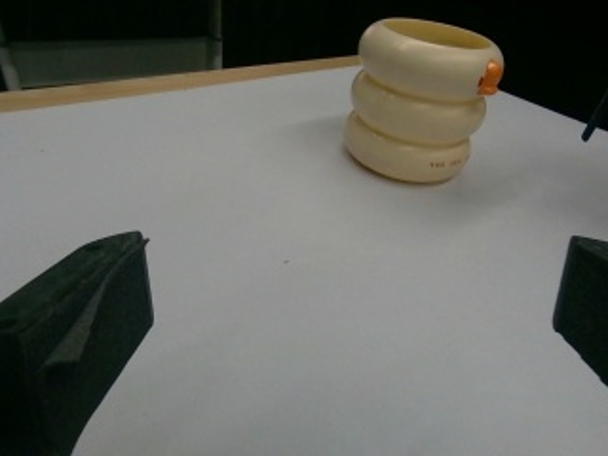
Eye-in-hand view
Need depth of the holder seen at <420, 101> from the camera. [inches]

approximately 11.0 in

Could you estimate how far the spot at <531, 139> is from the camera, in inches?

approximately 16.8 in

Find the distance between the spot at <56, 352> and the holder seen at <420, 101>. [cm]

approximately 27.0 cm

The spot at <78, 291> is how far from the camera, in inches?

approximately 2.5 in

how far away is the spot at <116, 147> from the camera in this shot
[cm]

approximately 30.9 cm

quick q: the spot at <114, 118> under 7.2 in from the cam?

no

